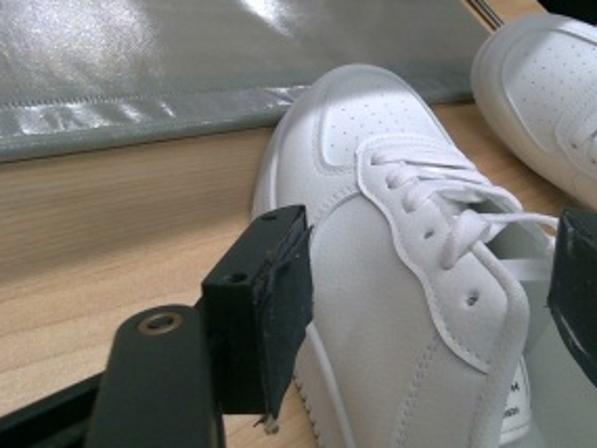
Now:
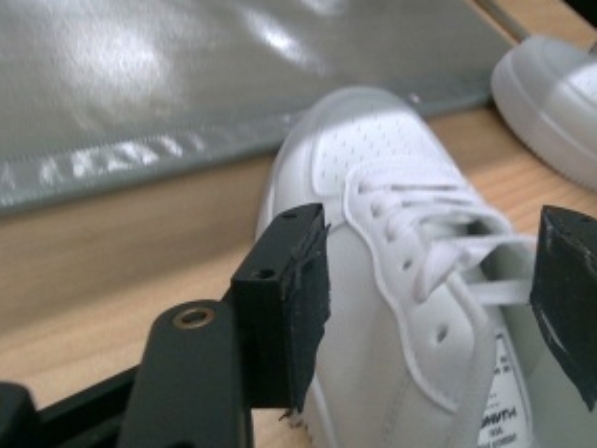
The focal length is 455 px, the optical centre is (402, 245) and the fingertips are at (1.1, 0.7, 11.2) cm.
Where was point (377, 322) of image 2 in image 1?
[396, 290]
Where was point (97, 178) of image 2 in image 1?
[85, 134]
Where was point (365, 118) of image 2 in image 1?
[372, 95]
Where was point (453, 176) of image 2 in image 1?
[460, 158]
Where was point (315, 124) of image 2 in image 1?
[322, 96]
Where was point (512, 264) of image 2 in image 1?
[525, 245]
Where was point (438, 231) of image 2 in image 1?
[451, 208]
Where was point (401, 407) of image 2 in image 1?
[427, 368]
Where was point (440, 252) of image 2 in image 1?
[469, 220]
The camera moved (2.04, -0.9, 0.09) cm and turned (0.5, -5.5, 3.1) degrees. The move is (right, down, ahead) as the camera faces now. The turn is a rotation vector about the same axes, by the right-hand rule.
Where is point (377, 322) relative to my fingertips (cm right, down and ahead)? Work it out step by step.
In image 1: (396, 290)
Lens distortion: small
Corrected for the turn = (396, 290) rotated by (-0.5, 5.5, -3.1) degrees = (442, 293)
Parallax in x = 442 - 377 = 65 px
Pixels from centre = 442 - 402 = 40 px
Depth = (focal length · move right - pixels from centre · move ahead) / parallax = (455 · 2.04 - 40 · 0.09) / 65 = (928.2 - 3.6) / 65 = 924.6 / 65 = 14.2 cm
Right of the camera = (x - centre x) · depth / focal length = (377 - 402) · 14.2 / 455 = -0.8 cm
Down from the camera = (y - centre y) · depth / focal length = (322 - 245) · 14.2 / 455 = 2.4 cm
From the fingertips = (right, down, depth) - fingertips = (-0.8, 2.4, 14.2) - (1.1, 0.7, 11.2) = (-1.9, 1.7, 3.0) cm
Between the fingers? no
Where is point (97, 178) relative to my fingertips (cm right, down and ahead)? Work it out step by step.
In image 1: (85, 134)
Lens distortion: small
Corrected for the turn = (85, 134) rotated by (-0.5, 5.5, -3.1) degrees = (142, 160)
Parallax in x = 142 - 97 = 45 px
Pixels from centre = 142 - 402 = -260 px
Depth = (focal length · move right - pixels from centre · move ahead) / parallax = (455 · 2.04 - (-260) · 0.09) / 45 = (928.2 - (-23.4)) / 45 = 951.6 / 45 = 21.1 cm
Right of the camera ≈ -14.3 cm
Down from the camera ≈ -3.1 cm
From the fingertips = (right, down, depth) - fingertips = (-14.3, -3.1, 21.1) - (1.1, 0.7, 11.2) = (-15.4, -3.8, 9.9) cm
Between the fingers? no
